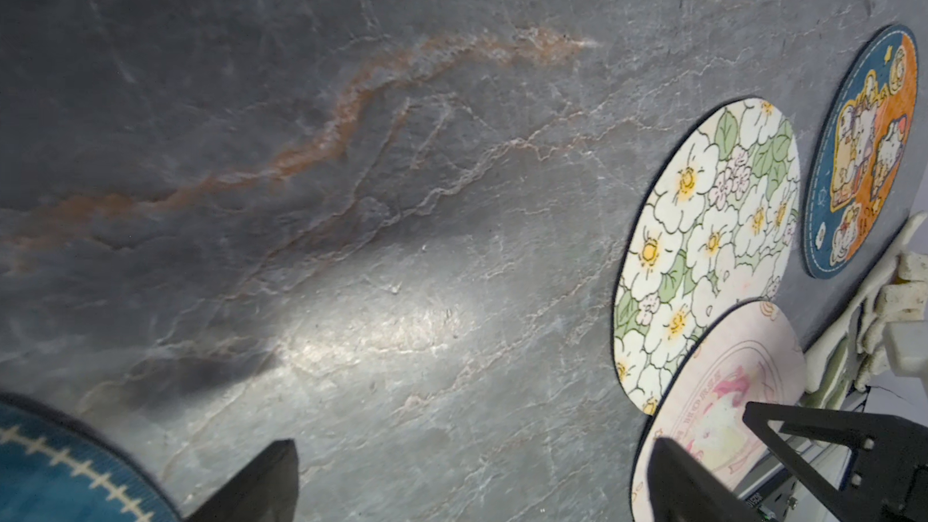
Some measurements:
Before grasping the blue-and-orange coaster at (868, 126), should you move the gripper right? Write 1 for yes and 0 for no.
1
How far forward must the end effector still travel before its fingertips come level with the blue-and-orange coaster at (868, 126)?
23 centimetres
